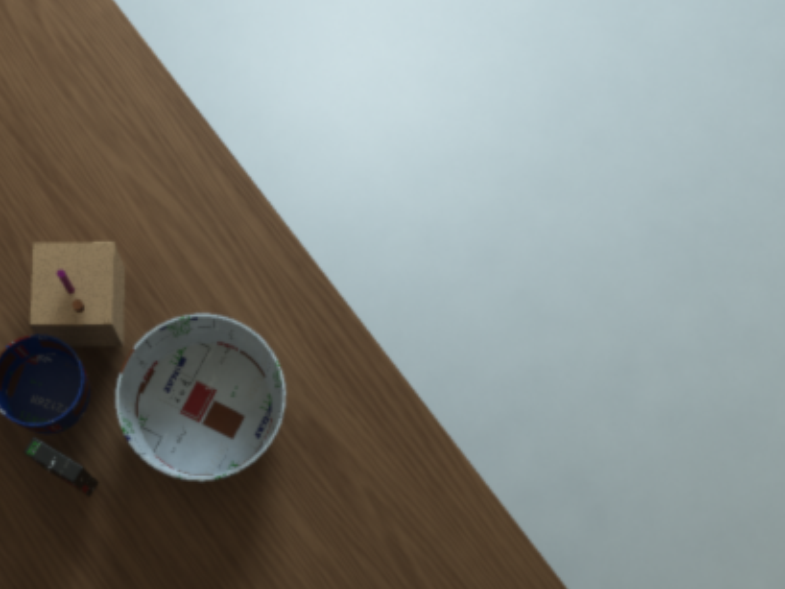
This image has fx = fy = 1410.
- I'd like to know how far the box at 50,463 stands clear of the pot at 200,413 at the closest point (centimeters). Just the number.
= 3.8
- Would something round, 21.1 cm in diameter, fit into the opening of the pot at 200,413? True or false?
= False
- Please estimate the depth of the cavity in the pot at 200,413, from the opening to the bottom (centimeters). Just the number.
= 5.7
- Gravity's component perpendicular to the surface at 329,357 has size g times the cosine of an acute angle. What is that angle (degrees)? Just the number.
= 0
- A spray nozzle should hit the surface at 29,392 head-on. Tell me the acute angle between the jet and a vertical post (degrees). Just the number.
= 0
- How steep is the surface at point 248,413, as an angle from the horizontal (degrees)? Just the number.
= 0
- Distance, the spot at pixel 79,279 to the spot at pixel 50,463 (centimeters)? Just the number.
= 14.9
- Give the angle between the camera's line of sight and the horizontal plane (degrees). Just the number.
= 75
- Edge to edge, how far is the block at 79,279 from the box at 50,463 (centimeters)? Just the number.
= 9.0
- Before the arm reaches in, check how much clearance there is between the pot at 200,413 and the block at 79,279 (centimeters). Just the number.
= 2.2
